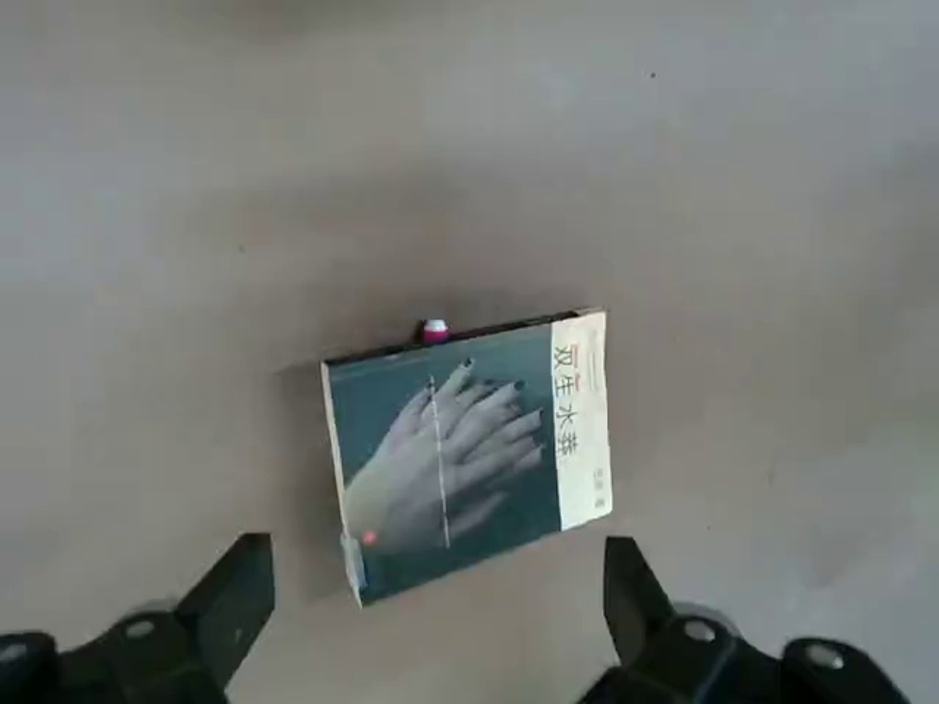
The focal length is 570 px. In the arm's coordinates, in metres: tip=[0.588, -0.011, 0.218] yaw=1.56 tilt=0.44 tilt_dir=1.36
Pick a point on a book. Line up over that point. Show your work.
Book: at (462, 452)
Going straight down, the gripper lands at: (322, 385)
Gap right in the picture ≈ 0.091 m
Gap up in the picture ≈ -0.058 m
Picture right, in the arm's axes = (cos(yaw), sin(yaw)) = (cos(1.56), sin(1.56)) = (0.011, 1.000)
Picture up, in the arm's axes = (-sin(yaw), cos(yaw)) = (-1.000, 0.011)
Move = gap right · picture right + gap up · picture up = 0.091 · (0.011, 1.000) + (-0.058) · (-1.000, 0.011) = (0.059, 0.090) m
Goal = tip + move = (0.588, -0.011) + (0.059, 0.090) = (0.647, 0.079) m
Distance to move = √(0.059² + 0.090²) = 0.108 m
Lined up already (within 0.02 m)? 0.108 ≥ 0.02, so no
